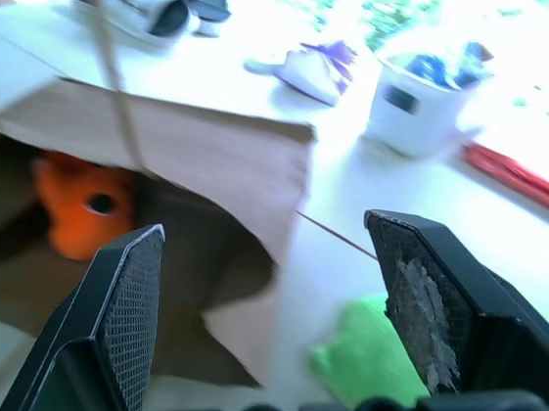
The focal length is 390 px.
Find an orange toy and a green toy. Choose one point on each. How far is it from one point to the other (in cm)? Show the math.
Orange toy: pixel (84, 197), depth ≈ 25.8 cm
Green toy: pixel (356, 351), depth ≈ 23.7 cm
Offset across the image ≈ 20.0 cm
Depth offset = 25.8 - 23.7 = 2.1 cm
Distance = √(offset across the image² + depth offset²) = √(20.0² + 2.1²) = 20.1 cm
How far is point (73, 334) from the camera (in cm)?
6.1
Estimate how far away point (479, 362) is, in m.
0.061
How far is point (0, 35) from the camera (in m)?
0.528
